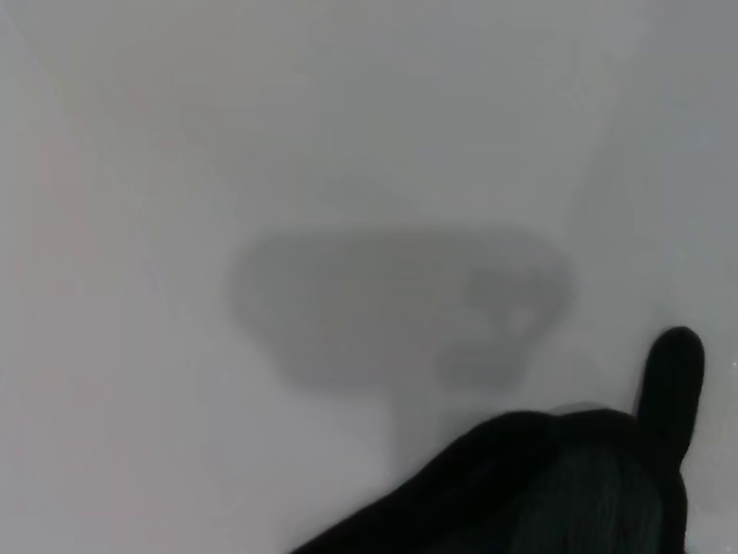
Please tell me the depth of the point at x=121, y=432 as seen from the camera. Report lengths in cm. 22.7 cm from the camera.
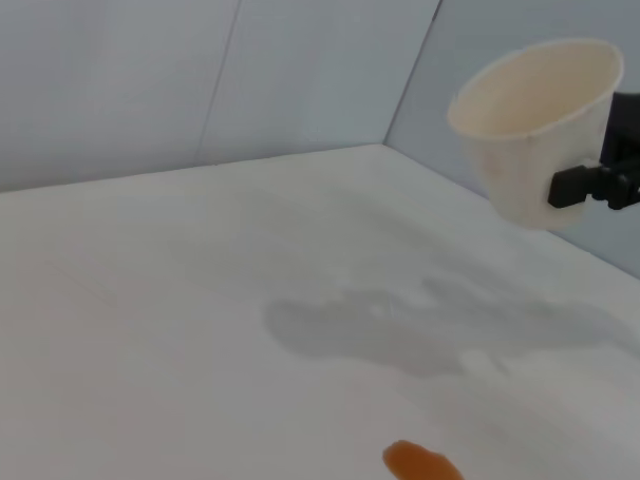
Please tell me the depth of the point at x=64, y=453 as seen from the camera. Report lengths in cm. 27.0 cm from the camera.
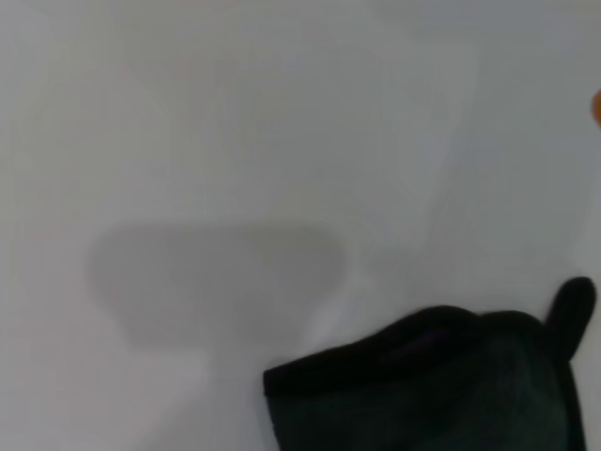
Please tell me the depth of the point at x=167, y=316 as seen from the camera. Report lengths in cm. 24.0 cm from the camera.
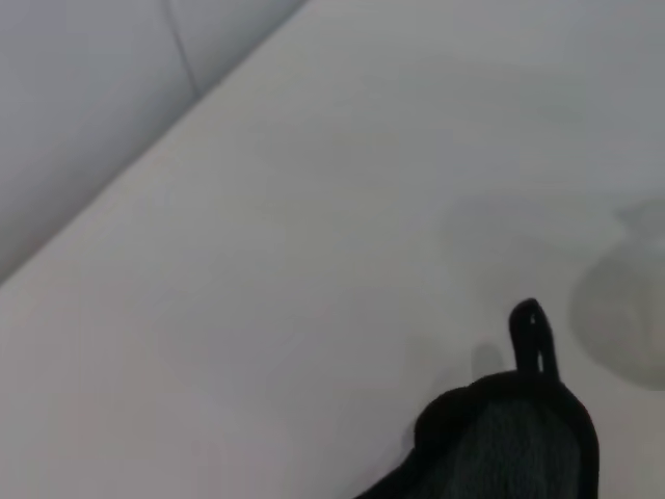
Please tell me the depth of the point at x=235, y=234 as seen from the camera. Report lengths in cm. 33.2 cm from the camera.
